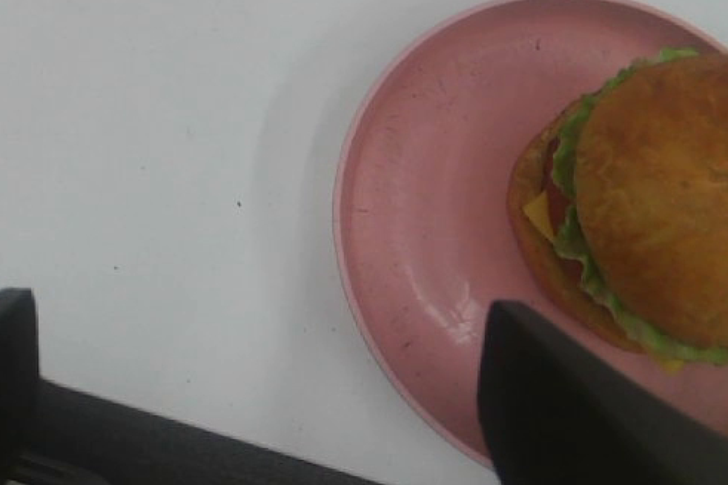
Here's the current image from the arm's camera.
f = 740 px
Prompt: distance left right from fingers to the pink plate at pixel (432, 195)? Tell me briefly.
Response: 7.4 cm to the right, more or less.

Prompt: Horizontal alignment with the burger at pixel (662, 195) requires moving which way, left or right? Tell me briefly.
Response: The burger at pixel (662, 195)? right.

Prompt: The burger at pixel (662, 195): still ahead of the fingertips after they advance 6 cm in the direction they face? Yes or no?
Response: Yes

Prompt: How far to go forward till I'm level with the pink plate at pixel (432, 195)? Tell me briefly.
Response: Looks like 19.0 cm.

